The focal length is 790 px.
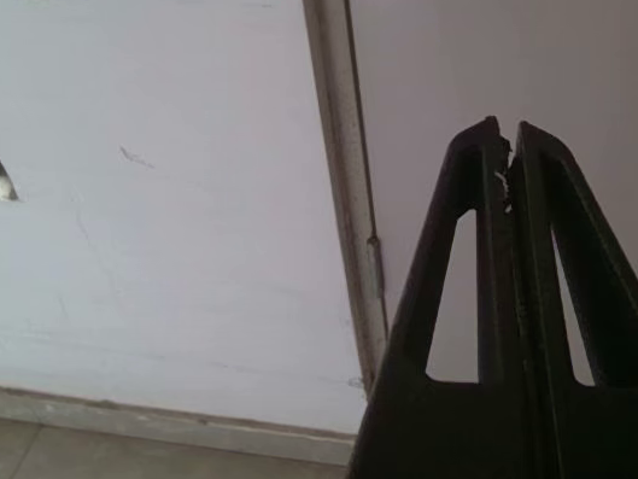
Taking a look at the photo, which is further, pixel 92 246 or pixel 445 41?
pixel 92 246

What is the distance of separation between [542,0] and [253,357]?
643 millimetres

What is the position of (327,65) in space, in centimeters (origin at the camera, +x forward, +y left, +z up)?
(74.4, -0.9, 16.6)

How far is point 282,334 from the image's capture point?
1042mm

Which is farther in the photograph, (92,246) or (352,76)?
(92,246)

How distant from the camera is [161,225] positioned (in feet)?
3.101

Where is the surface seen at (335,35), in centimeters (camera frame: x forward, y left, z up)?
(72.6, -1.7, 19.0)

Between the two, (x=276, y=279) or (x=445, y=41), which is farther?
(x=276, y=279)

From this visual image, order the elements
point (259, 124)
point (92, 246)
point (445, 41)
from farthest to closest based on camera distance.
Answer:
point (92, 246) → point (259, 124) → point (445, 41)

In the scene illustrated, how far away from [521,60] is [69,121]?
474 mm

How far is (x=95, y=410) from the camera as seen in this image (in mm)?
1296

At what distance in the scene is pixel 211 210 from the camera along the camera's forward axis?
90.2cm

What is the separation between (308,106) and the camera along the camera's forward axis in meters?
0.758

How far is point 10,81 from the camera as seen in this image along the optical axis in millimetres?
841

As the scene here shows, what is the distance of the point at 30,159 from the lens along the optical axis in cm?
91.9

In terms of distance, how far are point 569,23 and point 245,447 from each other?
852mm

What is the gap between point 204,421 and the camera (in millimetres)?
1245

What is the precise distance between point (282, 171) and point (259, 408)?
1.587 feet

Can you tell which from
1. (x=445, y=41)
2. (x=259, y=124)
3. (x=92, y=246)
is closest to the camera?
(x=445, y=41)

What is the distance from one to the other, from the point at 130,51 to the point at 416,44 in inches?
10.74

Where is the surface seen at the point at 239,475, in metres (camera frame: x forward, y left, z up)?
(1.250, 0.115, -0.356)

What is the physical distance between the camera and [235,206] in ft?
2.913
